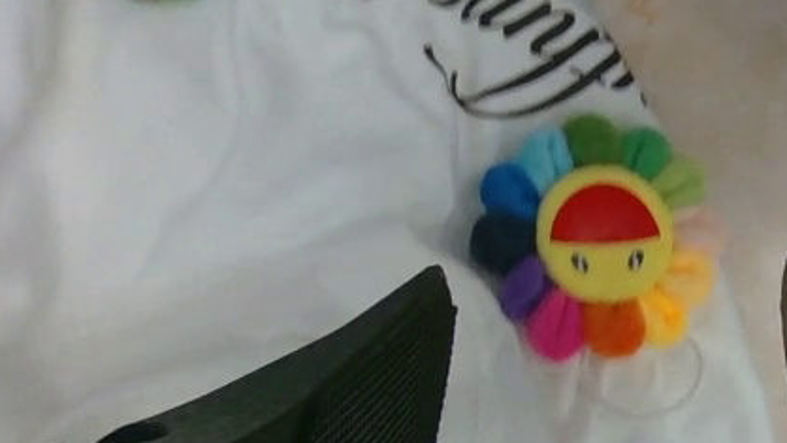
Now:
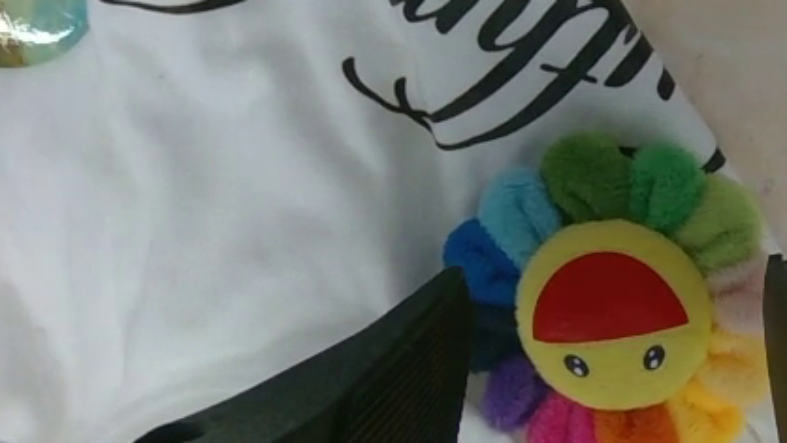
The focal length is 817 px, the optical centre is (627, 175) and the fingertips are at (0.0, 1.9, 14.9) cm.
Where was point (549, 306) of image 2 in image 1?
[565, 216]
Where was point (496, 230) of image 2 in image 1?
[528, 166]
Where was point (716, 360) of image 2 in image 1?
[675, 272]
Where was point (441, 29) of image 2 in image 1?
[506, 34]
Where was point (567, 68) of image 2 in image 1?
[586, 75]
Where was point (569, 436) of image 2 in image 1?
[562, 326]
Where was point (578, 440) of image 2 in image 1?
[570, 330]
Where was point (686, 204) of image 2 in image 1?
[660, 163]
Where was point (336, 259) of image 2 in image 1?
[395, 176]
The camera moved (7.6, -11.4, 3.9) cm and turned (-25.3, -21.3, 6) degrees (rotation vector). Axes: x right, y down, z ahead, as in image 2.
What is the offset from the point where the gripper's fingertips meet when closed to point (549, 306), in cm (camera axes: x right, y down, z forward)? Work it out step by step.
Same point in image 1: (565, 216)
Lens distortion: small
Corrected for the turn = (565, 216) rotated by (25.3, 21.3, -6) degrees = (873, -184)
Disparity in y = -184 - 306 = -490 px
Pixels from centre = -184 - 175 = -359 px
Depth = (focal length · move down - pixels from centre · move ahead) / disparity = (817 · (-11.4) - (-359) · 3.9) / (-490) = (-9313.8 - (-1400.1)) / (-490) = -7913.7 / (-490) = 16.2 cm
Right of the camera = (x - centre x) · depth / focal length = (549 - 627) · 16.2 / 817 = -1.5 cm
Down from the camera = (y - centre y) · depth / focal length = (306 - 175) · 16.2 / 817 = 2.6 cm
Offset = (right, down, depth) - fingertips = (-1.5, 2.6, 16.2) - (0.0, 1.9, 14.9) = (-1.5, 0.7, 1.3) cm
Between the fingers? maybe
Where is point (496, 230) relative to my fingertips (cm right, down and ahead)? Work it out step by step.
Same point in image 1: (528, 166)
Lens distortion: small
Corrected for the turn = (528, 166) rotated by (25.3, 21.3, -6) degrees = (826, -237)
Disparity in y = -237 - 230 = -467 px
Pixels from centre = -237 - 175 = -412 px
Depth = (focal length · move down - pixels from centre · move ahead) / disparity = (817 · (-11.4) - (-412) · 3.9) / (-467) = (-9313.8 - (-1606.8)) / (-467) = -7707 / (-467) = 16.5 cm
Right of the camera = (x - centre x) · depth / focal length = (496 - 627) · 16.5 / 817 = -2.6 cm
Down from the camera = (y - centre y) · depth / focal length = (230 - 175) · 16.5 / 817 = 1.1 cm
Offset = (right, down, depth) - fingertips = (-2.6, 1.1, 16.5) - (0.0, 1.9, 14.9) = (-2.6, -0.8, 1.6) cm
Between the fingers? no
